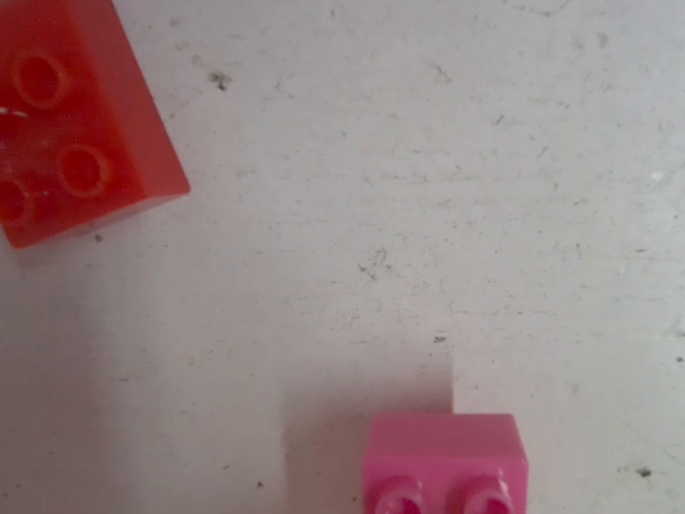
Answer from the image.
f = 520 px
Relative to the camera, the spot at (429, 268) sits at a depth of 0.12 metres.
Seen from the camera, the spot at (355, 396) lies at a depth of 0.13 metres.
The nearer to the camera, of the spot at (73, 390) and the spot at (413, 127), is the spot at (413, 127).
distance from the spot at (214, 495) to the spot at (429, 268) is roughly 0.08 metres
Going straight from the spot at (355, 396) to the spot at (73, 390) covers 0.07 metres.
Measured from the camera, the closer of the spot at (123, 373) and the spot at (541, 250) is the spot at (541, 250).
